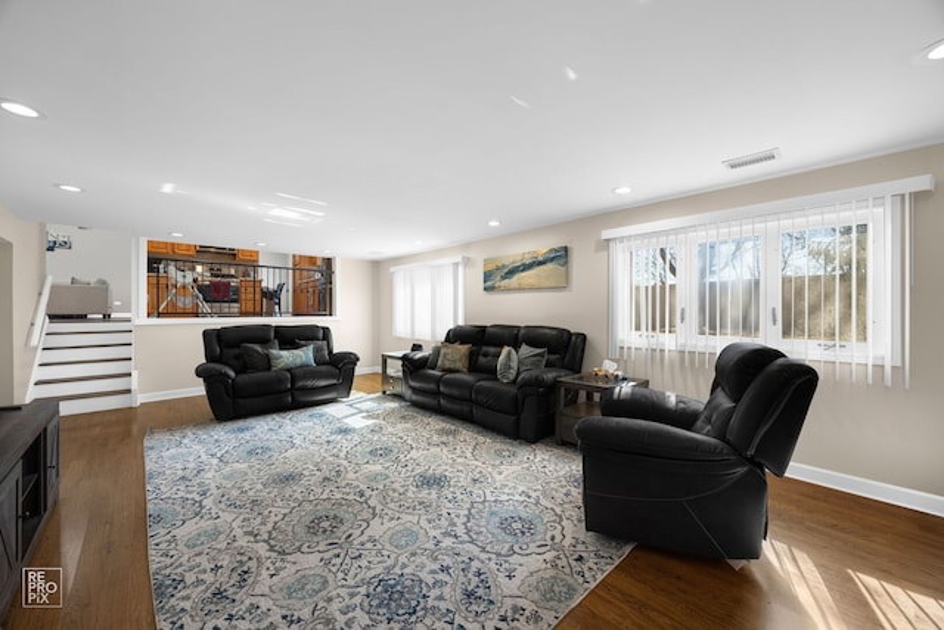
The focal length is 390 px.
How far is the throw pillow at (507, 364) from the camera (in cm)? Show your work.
Edge pixels: (507, 345), (507, 383)
Physical size ≈ 39.3 cm
Apparent size = 383 - 345 = 38 px
Depth = focal length * physical size / apparent size = 390 * 39.3 / 38 = 403.3 cm
